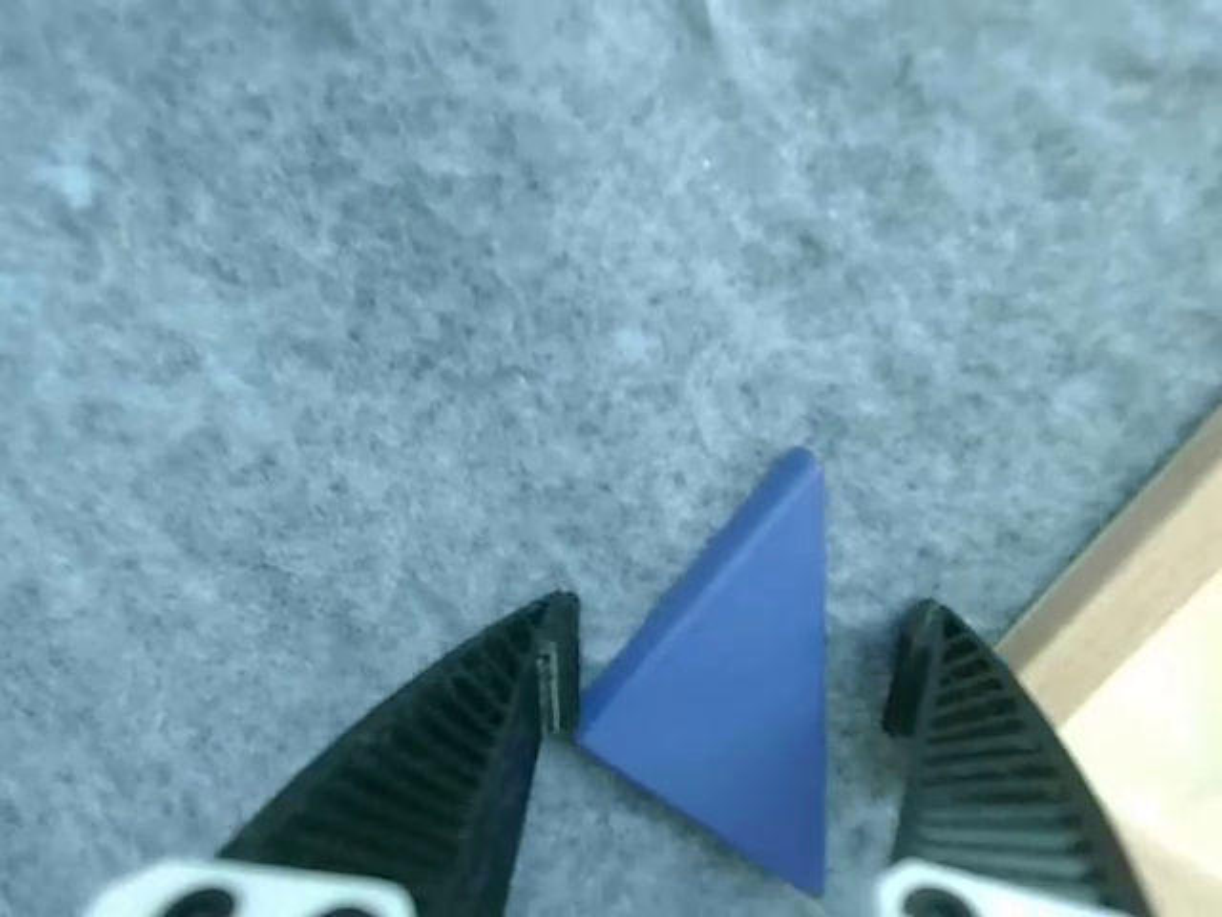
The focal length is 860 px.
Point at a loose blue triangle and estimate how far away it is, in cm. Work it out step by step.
Position in the image: (736, 679)
Endpoints: (604, 671), (823, 671)
Size in the image = 823 - 604 = 219 px
Real size ≈ 3.0 cm
Depth = focal length * real size / size in the image = 860 * 3.0 / 219 = 11.8 cm
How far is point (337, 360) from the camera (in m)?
0.117
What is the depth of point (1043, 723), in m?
0.092
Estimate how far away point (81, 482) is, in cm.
12.6
